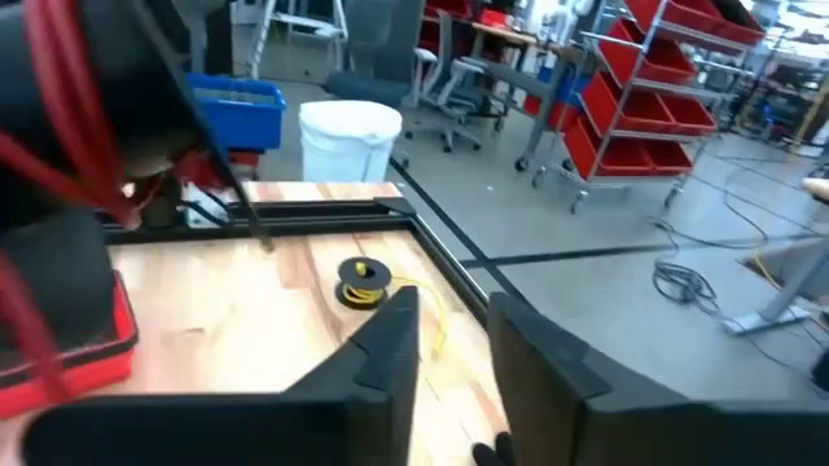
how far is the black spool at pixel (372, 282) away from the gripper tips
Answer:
around 41.4 cm
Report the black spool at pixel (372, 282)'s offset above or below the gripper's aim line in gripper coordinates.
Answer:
down: 18.0 cm
